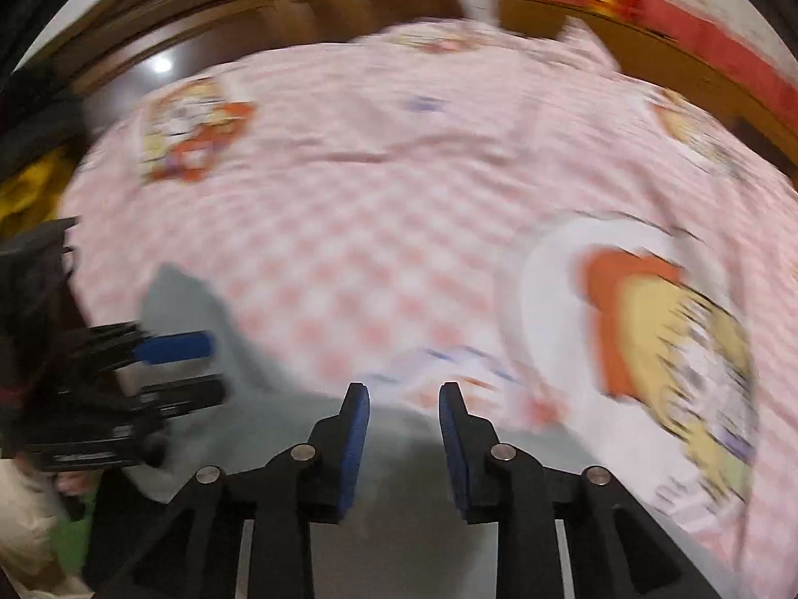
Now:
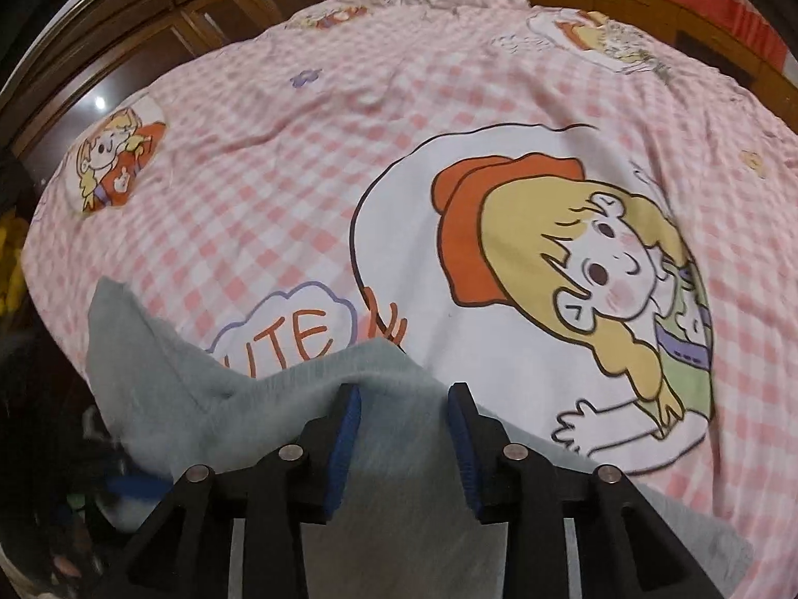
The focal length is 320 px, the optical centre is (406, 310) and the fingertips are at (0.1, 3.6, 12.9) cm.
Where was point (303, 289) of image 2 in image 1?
[459, 354]
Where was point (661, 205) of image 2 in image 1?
[738, 320]
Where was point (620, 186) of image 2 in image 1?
[712, 300]
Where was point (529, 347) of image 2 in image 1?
[646, 436]
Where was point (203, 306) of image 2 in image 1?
[328, 343]
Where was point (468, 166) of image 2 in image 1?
[603, 257]
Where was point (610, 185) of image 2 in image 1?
[706, 298]
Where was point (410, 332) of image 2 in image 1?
[569, 417]
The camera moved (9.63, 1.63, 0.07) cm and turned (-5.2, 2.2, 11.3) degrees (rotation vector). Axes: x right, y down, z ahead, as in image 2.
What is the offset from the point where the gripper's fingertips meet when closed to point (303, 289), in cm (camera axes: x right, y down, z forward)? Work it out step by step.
In image 1: (459, 354)
Lens distortion: small
Without the rotation = (459, 354) rotated by (5.2, -2.2, -11.3) degrees = (451, 315)
Disparity in x = 451 - 303 = 148 px
Pixels from centre = 451 - 406 = 45 px
Depth = (focal length * move right - pixels from centre * move ahead) / disparity = (320 * 9.63 - 45 * 0.07) / 148 = (3081.6 - 3.15) / 148 = 3078.45 / 148 = 20.8 cm
Right of the camera: about -7.0 cm
Down from the camera: about -1.4 cm
Offset = (right, down, depth) - fingertips = (-7.0, -1.4, 20.8) - (0.1, 3.6, 12.9) = (-7.1, -5.0, 7.9) cm
Between the fingers? no
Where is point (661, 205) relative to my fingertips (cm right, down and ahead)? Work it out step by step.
In image 1: (738, 320)
Lens distortion: too large to triangulate
Estimated depth: about 18.9 cm
Right of the camera: about 20.8 cm
Down from the camera: about -8.6 cm
Offset = (right, down, depth) - fingertips = (20.8, -8.6, 18.9) - (0.1, 3.6, 12.9) = (20.7, -12.2, 6.0) cm
Between the fingers? no
